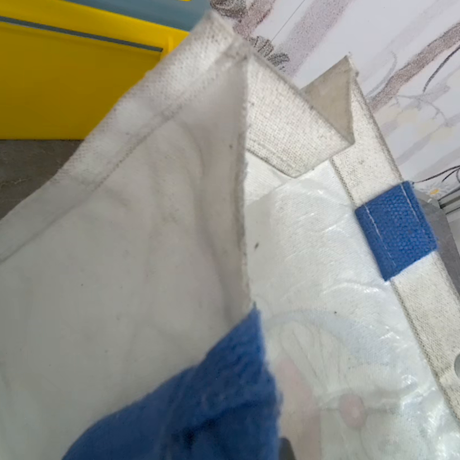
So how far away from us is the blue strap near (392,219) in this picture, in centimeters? approx. 20.7 centimeters
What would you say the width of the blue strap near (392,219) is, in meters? approx. 0.035 meters
